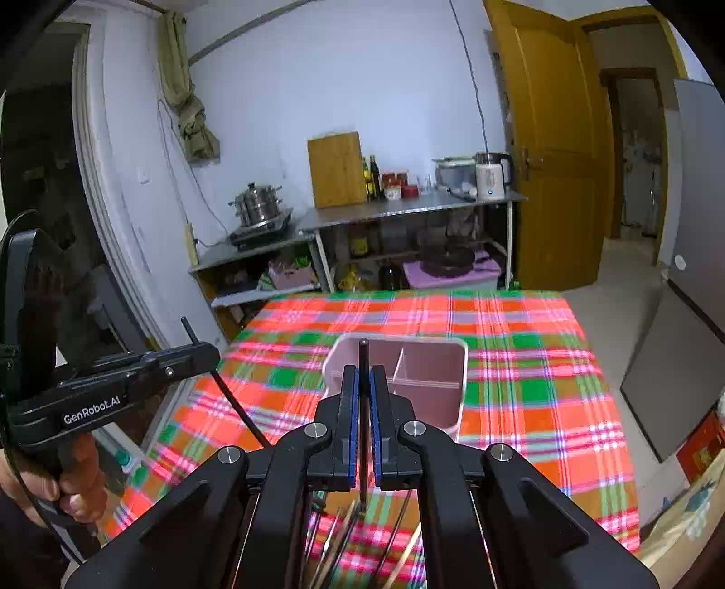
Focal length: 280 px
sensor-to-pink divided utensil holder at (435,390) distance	267 mm.
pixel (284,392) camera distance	445 mm.
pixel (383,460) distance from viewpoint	68 mm.
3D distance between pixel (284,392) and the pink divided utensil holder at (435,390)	279 mm.
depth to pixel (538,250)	1441 mm.
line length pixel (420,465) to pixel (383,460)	10 mm.
